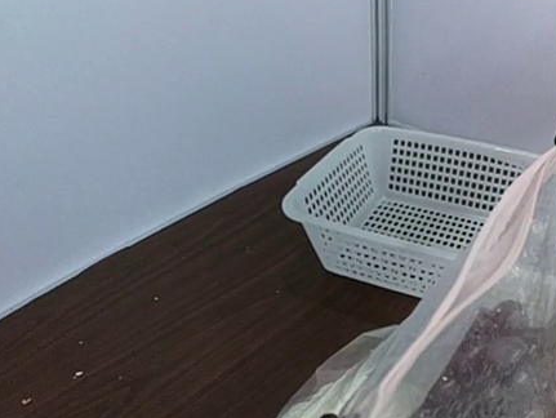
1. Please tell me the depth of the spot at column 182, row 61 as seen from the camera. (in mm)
616 millimetres, roughly.
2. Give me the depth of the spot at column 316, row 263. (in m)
That's 0.551 metres.
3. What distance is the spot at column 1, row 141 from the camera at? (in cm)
Roughly 48.5 centimetres from the viewpoint.
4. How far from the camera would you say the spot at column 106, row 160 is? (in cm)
The camera is 59.3 centimetres from the spot at column 106, row 160.
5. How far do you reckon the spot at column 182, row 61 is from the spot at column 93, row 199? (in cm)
The distance is about 24.0 centimetres.
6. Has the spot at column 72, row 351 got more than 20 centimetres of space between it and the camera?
Yep.
